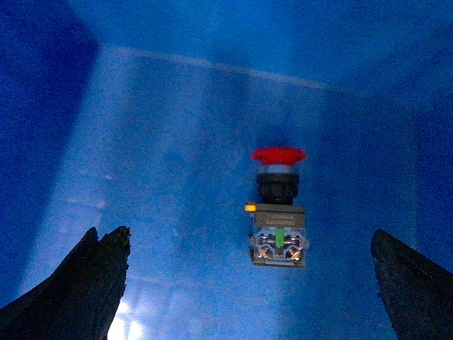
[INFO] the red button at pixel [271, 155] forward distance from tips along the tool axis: 12.2cm
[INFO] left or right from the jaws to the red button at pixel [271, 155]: right
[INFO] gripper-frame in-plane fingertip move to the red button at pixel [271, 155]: 2.6cm right; 2.8cm down
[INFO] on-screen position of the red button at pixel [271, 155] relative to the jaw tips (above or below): above
